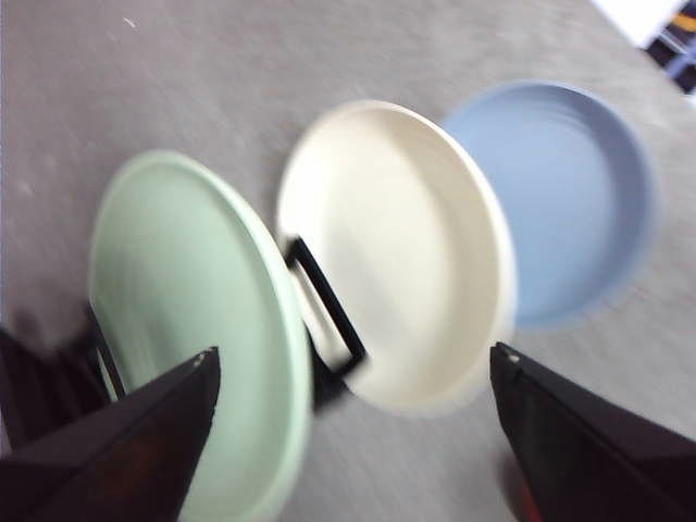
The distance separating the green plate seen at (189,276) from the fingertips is 174 millimeters.
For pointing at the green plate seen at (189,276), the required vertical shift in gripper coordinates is down.
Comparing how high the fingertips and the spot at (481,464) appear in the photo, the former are higher.
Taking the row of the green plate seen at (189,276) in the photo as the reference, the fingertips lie below it.
